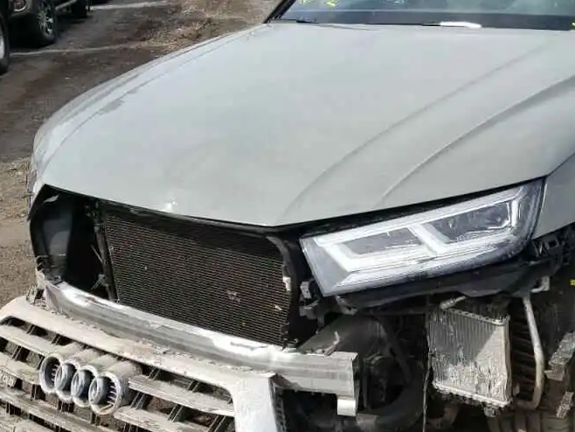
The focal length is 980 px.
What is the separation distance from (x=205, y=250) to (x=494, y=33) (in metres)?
1.38

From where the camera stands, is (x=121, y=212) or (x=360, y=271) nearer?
(x=360, y=271)

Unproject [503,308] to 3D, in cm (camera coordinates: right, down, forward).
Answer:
(53, 23, 235)

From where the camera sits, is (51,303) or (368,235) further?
(51,303)

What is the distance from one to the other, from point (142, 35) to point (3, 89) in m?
4.07

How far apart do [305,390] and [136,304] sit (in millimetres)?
660

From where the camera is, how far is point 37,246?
302 centimetres

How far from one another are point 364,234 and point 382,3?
1685 mm

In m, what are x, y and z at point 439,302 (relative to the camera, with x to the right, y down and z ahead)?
(0.37, 0.21, 2.38)

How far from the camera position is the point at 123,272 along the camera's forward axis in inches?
111

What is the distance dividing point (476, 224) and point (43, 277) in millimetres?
1365

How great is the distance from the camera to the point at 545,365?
7.96 feet

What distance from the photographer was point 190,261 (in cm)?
261

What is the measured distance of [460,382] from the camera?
240 cm

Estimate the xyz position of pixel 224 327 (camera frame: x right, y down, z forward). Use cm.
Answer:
(-16, 29, 258)

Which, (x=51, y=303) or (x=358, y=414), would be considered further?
(x=51, y=303)

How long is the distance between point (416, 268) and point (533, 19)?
145 cm

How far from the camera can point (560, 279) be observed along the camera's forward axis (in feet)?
8.14

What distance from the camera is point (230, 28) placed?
48.1 feet

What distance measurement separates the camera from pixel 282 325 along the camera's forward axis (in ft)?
8.01

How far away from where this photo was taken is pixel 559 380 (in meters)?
2.44
